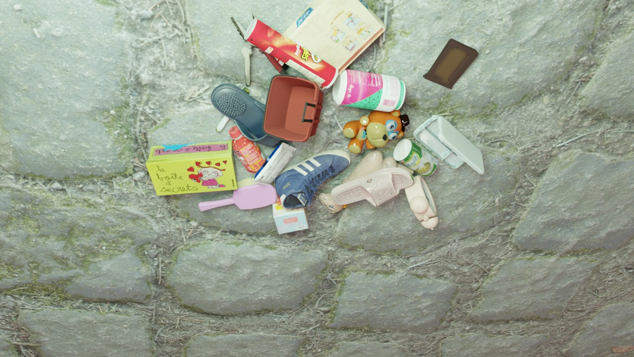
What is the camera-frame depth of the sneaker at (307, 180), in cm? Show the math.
Edges: (284, 207), (341, 150)
Physical size parallel to the image plane ≈ 22.7 cm
Apparent size = √((341 − 284)² + (207 − 150)²) = 81 px
Focal length ≈ 450 px
Distance = focal length × physical size / apparent size = 450 × 22.7 / 81 = 126.1 cm
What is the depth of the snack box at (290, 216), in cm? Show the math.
Edges: (273, 216), (306, 216)
Physical size parallel to the image plane ≈ 10.0 cm
Apparent size = 306 − 273 = 33 px
Distance = focal length × physical size / apparent size = 450 × 10.0 / 33 = 136.4 cm
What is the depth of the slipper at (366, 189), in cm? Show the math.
Edges: (334, 202), (410, 174)
Physical size parallel to the image plane ≈ 23.0 cm
Apparent size = √((410 − 334)² + (202 − 174)²) = 81 px
Distance = focal length × physical size / apparent size = 450 × 23.0 / 81 = 127.8 cm
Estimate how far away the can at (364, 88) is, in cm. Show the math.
Edges: (332, 85), (405, 96)
Physical size parallel to the image plane ≈ 18.1 cm
Apparent size = √((405 − 332)² + (96 − 85)²) = 74 px
Distance = focal length × physical size / apparent size = 450 × 18.1 / 74 = 110.1 cm
